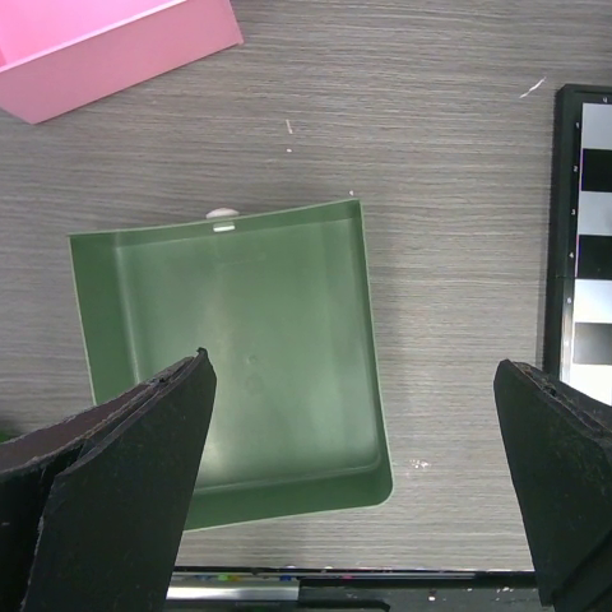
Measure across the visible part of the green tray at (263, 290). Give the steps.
True span ≈ 20.3 cm
Edges: (214, 220), (252, 519)
Apparent span = √((252 - 214)² + (519 - 220)²) = 301 px
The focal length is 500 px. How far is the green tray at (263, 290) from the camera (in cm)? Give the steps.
Depth = focal length × true span / apparent span = 500 × 20.3 / 301 = 33.7 cm
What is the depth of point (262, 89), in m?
0.369
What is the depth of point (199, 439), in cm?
13.2
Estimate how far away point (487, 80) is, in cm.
37.6
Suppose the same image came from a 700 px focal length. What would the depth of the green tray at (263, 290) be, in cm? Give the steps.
Depth = focal length × true span / apparent span = 700 × 20.3 / 301 = 47.2 cm
